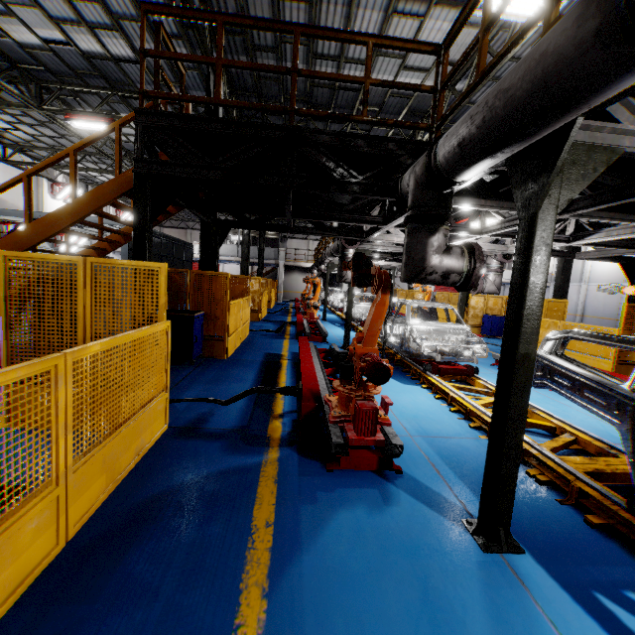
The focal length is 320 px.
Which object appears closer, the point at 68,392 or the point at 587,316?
the point at 68,392

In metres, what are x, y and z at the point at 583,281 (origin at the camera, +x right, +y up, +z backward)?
(25.30, 3.44, -30.16)

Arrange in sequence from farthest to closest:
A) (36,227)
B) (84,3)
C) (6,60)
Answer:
(6,60), (84,3), (36,227)

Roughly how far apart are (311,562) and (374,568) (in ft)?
1.61

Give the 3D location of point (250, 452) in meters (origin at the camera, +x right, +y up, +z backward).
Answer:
(-0.83, -1.68, -3.93)

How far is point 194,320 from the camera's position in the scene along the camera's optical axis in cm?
741

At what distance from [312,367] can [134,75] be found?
43.1 ft

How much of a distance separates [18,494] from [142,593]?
177cm

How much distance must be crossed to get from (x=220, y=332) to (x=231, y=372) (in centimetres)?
149

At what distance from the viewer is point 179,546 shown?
251 centimetres

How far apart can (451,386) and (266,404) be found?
3872 millimetres

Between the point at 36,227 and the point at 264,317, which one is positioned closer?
the point at 36,227

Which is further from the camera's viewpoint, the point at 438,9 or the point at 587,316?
the point at 587,316

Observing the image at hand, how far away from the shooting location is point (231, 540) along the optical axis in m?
2.60

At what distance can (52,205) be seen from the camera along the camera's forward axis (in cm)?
2320

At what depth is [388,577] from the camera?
7.77 ft

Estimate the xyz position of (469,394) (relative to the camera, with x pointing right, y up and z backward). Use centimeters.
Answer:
(332, -168, -692)

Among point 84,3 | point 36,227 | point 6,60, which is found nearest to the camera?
point 36,227

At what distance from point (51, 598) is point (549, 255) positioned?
4240 mm

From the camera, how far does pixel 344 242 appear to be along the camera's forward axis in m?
8.98

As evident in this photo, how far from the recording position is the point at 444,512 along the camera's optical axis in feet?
10.2

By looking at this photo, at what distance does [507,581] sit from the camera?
241cm

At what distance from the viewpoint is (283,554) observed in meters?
2.51
